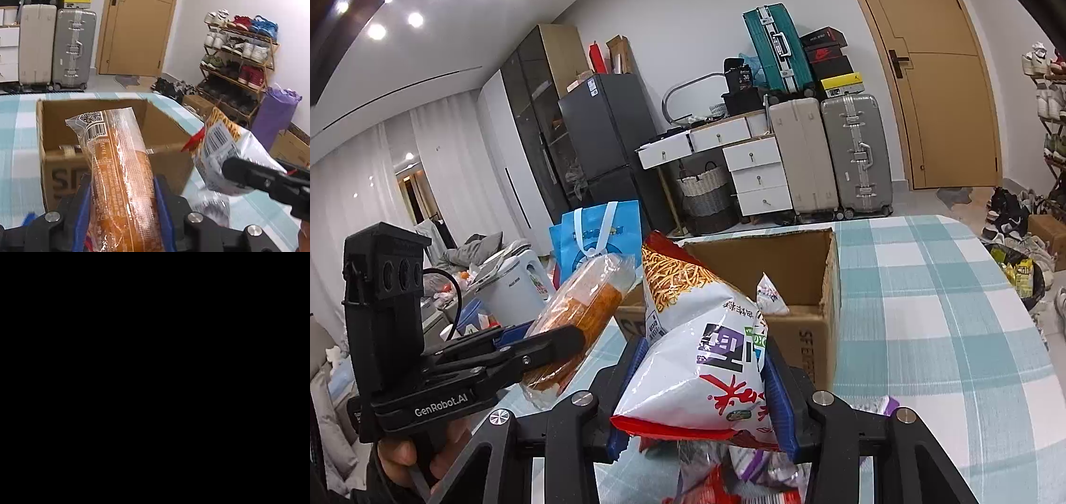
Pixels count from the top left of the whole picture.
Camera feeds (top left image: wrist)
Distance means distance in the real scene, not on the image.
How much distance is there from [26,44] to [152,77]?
192.8 cm

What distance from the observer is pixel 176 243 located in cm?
7.1

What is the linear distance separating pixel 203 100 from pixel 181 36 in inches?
47.54

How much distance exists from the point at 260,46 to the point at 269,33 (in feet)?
0.62

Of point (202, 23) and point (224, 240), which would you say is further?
point (202, 23)

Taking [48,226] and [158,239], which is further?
[158,239]

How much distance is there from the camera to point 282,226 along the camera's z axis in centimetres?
37.5

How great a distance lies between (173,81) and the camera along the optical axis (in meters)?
2.99

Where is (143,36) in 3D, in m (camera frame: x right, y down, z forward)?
(-0.132, -1.290, 2.715)

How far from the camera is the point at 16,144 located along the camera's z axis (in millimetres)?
395

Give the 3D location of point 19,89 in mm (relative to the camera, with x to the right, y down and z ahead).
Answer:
(-1548, -431, 1916)

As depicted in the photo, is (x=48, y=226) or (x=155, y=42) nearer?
(x=48, y=226)

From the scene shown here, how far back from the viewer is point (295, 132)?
1628 millimetres

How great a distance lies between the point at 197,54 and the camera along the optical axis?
2.61 m

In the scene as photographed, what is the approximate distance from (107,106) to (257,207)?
42.6 cm

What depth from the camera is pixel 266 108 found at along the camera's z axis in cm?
171.2

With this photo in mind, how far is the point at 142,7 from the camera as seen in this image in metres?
2.50
